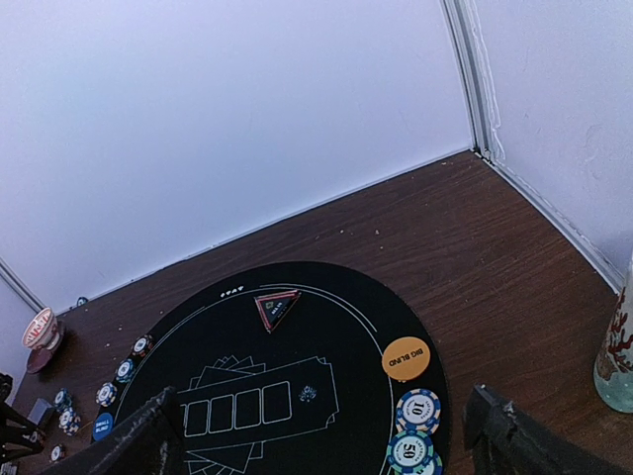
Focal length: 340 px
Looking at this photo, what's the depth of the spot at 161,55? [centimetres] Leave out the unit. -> 45.1
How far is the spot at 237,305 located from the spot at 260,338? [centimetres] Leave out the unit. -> 8.5
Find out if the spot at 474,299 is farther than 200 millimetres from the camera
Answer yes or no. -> yes
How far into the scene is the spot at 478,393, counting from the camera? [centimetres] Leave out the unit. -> 8.8
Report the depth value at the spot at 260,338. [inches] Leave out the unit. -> 15.9
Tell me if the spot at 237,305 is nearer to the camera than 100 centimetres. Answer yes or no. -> yes
